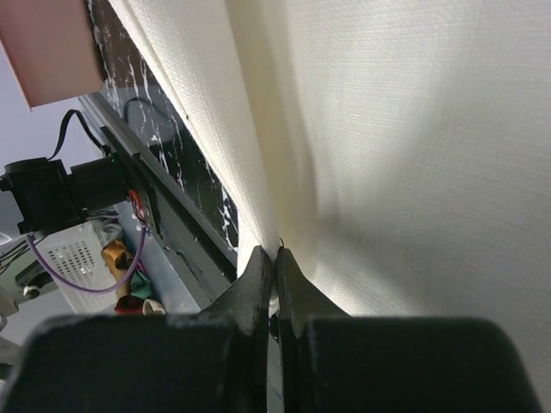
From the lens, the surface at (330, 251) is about 14.8 centimetres away.
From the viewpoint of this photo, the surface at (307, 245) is 15.9 centimetres away.
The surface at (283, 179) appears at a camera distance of 15.1 centimetres.
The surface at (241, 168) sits 12.6 centimetres from the camera.
